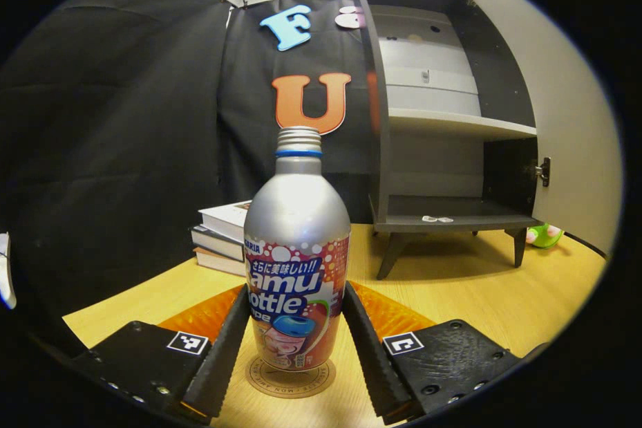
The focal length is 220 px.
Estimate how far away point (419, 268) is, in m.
0.375
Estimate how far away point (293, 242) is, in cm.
9.1
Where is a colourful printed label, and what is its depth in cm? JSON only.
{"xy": [296, 274], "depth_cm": 9.2}
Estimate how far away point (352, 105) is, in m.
0.721
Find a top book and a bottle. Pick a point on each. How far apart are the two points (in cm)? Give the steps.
Top book: at (223, 217), depth ≈ 40.1 cm
Bottle: at (296, 226), depth ≈ 9.3 cm
Gap across the image ≈ 15.6 cm
Depth gap = 40.1 - 9.3 = 30.8 cm
Total distance = √(gap across the image² + depth gap²) = √(15.6² + 30.8²) = 34.5 cm
